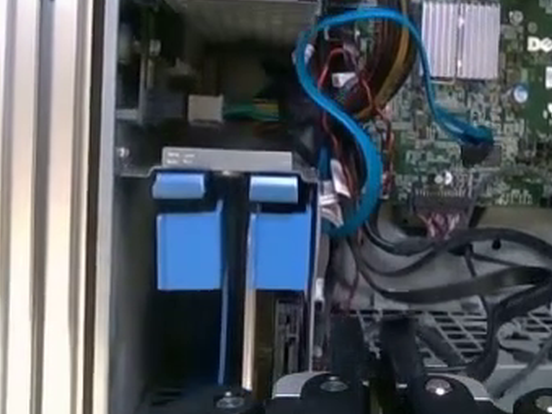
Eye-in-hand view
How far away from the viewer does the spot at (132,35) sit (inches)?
approx. 8.7 in
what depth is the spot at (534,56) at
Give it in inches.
approx. 13.8 in
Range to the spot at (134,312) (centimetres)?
approx. 26.5 cm
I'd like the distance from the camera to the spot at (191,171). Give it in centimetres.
approx. 22.0 cm
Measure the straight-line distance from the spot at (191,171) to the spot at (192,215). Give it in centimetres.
approx. 1.5 cm
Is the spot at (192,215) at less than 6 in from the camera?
nope
